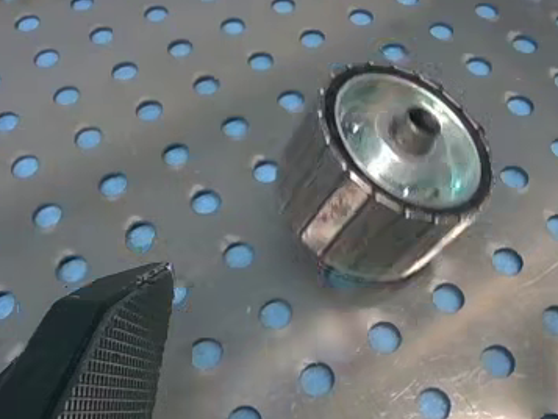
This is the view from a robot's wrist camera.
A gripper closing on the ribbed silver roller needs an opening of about 4 centimeters.
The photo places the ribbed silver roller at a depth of 11 centimeters.
